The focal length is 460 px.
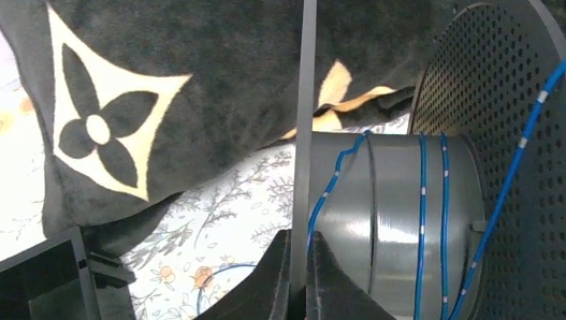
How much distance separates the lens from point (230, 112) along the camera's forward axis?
0.366 m

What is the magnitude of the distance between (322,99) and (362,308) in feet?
1.015

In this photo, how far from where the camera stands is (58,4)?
329mm

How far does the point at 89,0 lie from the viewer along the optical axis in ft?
1.062

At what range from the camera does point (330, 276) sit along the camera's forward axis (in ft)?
0.334

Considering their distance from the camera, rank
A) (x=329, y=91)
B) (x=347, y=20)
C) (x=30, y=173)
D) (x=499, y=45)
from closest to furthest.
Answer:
1. (x=499, y=45)
2. (x=347, y=20)
3. (x=329, y=91)
4. (x=30, y=173)

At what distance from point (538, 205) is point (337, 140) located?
0.077 meters

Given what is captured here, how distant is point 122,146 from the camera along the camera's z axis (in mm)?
370

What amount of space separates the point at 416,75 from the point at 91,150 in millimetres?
276

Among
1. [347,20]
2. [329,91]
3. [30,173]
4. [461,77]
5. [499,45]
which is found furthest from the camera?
[30,173]

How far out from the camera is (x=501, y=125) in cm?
14.3

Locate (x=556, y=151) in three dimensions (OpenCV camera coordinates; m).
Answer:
(0.067, -0.002, 0.109)

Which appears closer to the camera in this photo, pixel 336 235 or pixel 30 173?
pixel 336 235

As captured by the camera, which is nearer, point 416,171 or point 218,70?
point 416,171

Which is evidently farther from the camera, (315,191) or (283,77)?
(283,77)

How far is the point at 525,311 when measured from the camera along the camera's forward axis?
119 millimetres

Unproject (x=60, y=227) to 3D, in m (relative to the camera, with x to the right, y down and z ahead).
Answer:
(-0.199, 0.061, 0.421)

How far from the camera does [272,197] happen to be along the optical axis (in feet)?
1.466

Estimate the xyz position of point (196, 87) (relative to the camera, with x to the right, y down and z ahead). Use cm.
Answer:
(-6.3, -5.3, 34.5)

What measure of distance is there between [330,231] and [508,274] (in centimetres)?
5.7

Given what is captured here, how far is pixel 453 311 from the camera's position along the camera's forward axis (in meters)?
0.154

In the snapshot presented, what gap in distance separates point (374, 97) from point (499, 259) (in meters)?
0.310

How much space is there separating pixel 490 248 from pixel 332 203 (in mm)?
54
